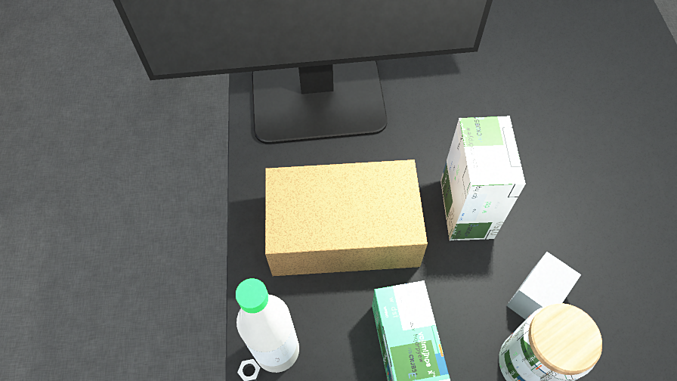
Query: how far is the nut at pixel [246, 364] from the bottle at pixel [266, 326] in real life
Measure in inches. Roughly is fine.
Result: 7 inches.
Query: closer to camera: the bottle at pixel [266, 326] or the nut at pixel [246, 364]?
Result: The bottle.
Query: Need depth of the box at pixel [480, 178] from the camera. Measure in inches. Roughly is fine.
Result: 27 inches.
Query: How far are the spot at [549, 329] and the box at pixel [480, 178] from each other in inches? Roughly is fine.
Result: 8 inches.
Query: How far into the scene is the monitor at pixel [304, 45], counting from the camera in inches? Roughly is fine.
Result: 32 inches.
